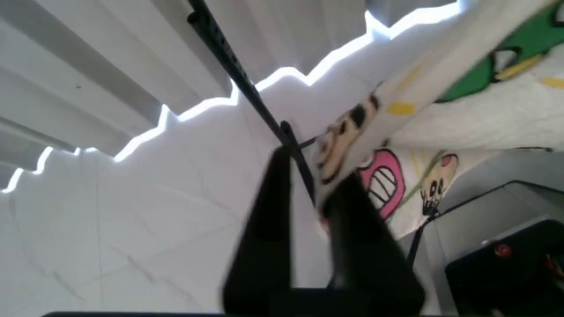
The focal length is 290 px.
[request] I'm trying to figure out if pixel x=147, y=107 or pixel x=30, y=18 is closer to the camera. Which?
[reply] Pixel x=30, y=18 is closer to the camera.
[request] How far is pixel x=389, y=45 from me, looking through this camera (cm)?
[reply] 110.1 centimeters, roughly.
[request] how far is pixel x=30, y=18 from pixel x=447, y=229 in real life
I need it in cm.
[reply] I'd say 120.1 centimeters.
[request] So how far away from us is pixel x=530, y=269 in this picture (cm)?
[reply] It's 61.2 centimeters away.
